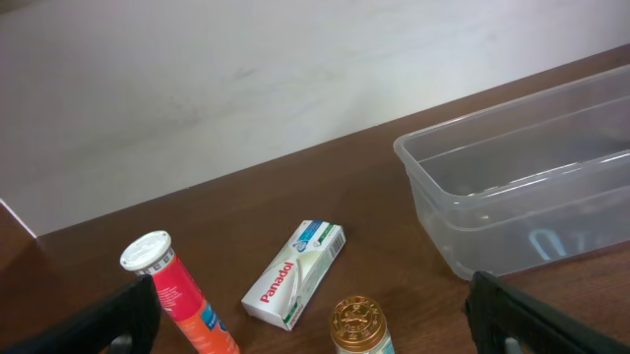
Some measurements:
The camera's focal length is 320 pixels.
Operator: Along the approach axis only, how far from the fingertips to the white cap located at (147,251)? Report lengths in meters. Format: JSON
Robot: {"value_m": 0.089}
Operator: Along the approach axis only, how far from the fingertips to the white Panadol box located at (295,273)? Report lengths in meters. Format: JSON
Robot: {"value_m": 0.162}
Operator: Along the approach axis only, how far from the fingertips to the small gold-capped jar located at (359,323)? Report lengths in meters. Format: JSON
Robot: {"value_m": 0.077}
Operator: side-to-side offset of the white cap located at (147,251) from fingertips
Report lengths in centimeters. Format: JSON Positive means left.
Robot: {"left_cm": 10.6}
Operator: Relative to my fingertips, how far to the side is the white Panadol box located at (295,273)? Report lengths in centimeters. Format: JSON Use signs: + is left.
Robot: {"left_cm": 1.9}
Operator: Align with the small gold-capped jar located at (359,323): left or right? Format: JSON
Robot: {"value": "right"}
